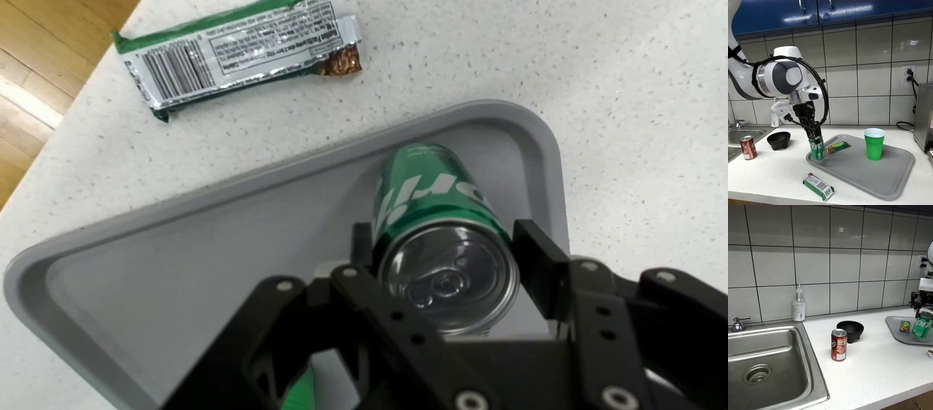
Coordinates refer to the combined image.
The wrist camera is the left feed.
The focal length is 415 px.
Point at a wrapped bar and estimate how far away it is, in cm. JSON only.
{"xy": [244, 54], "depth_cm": 22.4}
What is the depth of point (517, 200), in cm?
30.5
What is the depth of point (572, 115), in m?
0.28
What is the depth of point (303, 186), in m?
0.29
